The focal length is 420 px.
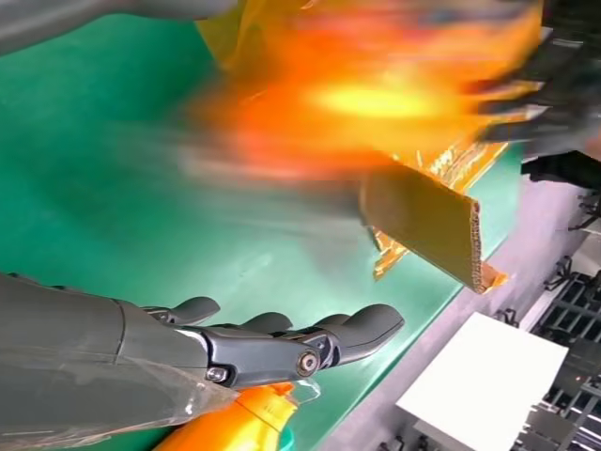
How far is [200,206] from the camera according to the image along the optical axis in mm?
79

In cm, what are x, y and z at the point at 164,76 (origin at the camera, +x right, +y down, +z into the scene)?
(-2.2, -2.5, 6.8)

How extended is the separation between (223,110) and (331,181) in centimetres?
3.3

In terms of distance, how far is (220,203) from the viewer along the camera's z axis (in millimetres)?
82

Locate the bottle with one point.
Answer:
[356,94]

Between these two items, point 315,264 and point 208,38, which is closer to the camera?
point 208,38

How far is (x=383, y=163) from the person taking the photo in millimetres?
90

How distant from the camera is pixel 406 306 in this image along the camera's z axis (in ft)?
0.457

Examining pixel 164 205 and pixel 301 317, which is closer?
pixel 164 205

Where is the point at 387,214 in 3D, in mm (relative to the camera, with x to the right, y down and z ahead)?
(20, -3, 100)

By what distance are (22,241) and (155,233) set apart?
0.83 inches

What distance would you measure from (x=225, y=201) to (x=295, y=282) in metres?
0.030

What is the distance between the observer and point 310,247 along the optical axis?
0.334 ft

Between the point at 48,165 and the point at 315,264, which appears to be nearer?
the point at 48,165

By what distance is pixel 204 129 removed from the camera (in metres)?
0.075

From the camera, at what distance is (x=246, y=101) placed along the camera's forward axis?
0.079 metres

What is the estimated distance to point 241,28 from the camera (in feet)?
0.244
